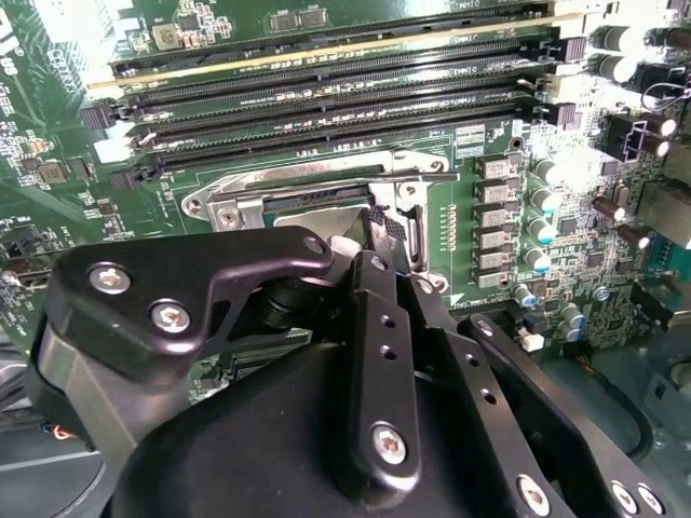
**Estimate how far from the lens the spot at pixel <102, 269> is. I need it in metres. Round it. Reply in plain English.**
Approximately 0.08 m.

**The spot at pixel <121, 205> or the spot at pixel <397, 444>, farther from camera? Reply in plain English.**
The spot at pixel <121, 205> is the farther one.

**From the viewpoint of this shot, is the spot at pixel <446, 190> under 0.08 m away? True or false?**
False

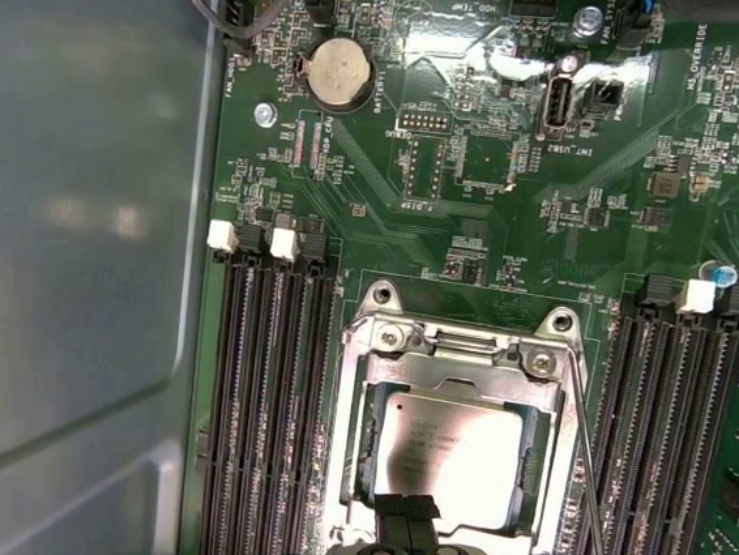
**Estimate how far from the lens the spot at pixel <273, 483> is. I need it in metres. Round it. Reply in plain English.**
Approximately 0.18 m.

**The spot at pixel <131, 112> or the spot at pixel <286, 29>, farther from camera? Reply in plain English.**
The spot at pixel <286, 29> is the farther one.

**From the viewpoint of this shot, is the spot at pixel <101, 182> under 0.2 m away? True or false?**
True

